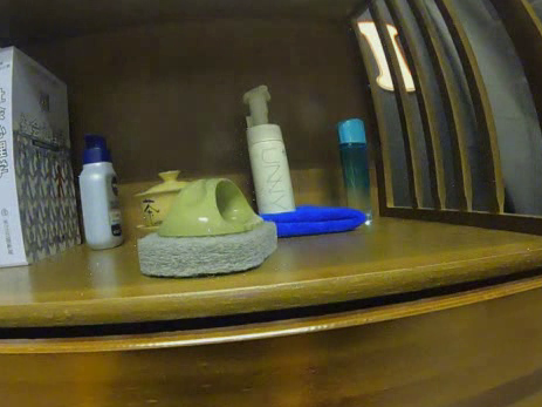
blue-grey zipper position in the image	Not in this picture.
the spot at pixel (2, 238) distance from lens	292 mm.
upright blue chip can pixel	No upright blue chip can in this image.
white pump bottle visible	Y.
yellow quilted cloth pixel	Yellow quilted cloth not found.
